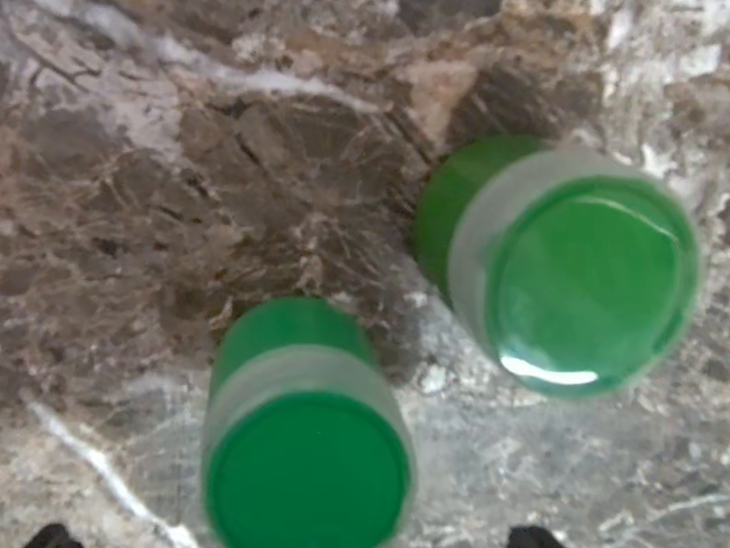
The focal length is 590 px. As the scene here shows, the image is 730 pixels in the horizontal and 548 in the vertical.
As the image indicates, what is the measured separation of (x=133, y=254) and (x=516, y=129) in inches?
2.97

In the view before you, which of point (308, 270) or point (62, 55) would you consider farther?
point (308, 270)

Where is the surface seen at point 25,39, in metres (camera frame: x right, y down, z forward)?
(-0.058, -0.038, 0.092)

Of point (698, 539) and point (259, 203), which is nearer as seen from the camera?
point (259, 203)

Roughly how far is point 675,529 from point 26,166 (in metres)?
0.159

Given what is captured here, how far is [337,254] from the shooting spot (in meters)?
0.115

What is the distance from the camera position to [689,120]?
0.119 m

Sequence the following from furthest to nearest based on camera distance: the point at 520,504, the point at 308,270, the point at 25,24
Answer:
the point at 520,504 > the point at 308,270 > the point at 25,24

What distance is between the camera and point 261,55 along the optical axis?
0.329 ft

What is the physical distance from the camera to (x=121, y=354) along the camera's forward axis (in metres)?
0.114

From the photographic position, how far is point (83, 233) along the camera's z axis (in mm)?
104

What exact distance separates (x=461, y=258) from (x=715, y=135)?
64mm

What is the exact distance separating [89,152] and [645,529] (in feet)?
0.475

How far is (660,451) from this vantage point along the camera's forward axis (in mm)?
144

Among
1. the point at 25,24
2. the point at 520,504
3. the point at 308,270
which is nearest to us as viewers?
the point at 25,24

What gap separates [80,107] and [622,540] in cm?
14.7

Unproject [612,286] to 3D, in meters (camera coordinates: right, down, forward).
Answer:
(0.035, 0.001, 0.092)

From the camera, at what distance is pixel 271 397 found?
8.4cm

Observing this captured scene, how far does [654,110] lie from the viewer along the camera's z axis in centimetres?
11.7

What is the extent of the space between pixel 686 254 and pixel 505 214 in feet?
0.090

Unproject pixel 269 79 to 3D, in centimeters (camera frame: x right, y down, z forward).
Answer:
(-1.7, -3.3, 10.2)

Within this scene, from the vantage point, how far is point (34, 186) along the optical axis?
100mm

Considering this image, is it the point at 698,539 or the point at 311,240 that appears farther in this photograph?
the point at 698,539
